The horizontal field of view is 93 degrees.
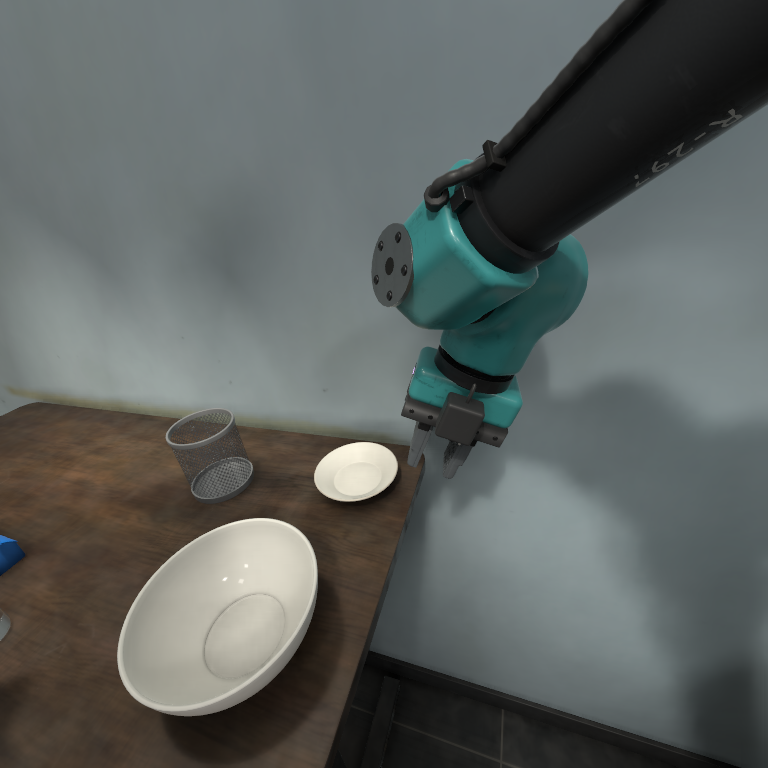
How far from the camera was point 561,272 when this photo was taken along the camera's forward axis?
0.241 m

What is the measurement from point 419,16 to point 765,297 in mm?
394

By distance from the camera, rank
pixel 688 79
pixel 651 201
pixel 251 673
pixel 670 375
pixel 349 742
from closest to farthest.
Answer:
pixel 688 79
pixel 251 673
pixel 651 201
pixel 670 375
pixel 349 742

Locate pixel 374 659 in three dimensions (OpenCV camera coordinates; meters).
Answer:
(-0.024, 0.699, 0.921)

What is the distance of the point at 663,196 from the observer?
31.8cm

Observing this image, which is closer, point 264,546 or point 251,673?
point 251,673

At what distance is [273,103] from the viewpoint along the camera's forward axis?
1.236 feet

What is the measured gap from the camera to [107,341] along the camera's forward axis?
0.647 metres

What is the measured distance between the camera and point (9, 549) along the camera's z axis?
0.417m

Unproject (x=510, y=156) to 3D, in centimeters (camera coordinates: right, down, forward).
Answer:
(5.5, -9.8, 15.7)

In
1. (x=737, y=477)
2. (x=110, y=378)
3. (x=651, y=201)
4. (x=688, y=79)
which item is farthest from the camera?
(x=110, y=378)

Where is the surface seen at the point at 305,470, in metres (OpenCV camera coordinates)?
(-0.111, 0.122, 0.514)

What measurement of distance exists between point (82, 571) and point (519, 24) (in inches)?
26.76

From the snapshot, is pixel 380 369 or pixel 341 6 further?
pixel 380 369

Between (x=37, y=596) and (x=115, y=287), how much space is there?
42.8 cm

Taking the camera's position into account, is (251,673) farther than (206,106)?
No

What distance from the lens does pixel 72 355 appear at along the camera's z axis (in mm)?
700

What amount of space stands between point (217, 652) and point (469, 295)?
1.161 ft

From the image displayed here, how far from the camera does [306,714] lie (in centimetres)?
27.3

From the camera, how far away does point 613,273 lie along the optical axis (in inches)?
14.07

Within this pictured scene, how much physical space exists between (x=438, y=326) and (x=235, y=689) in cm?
26.8

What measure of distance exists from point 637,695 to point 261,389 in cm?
88.5

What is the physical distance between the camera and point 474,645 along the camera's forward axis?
0.764 metres
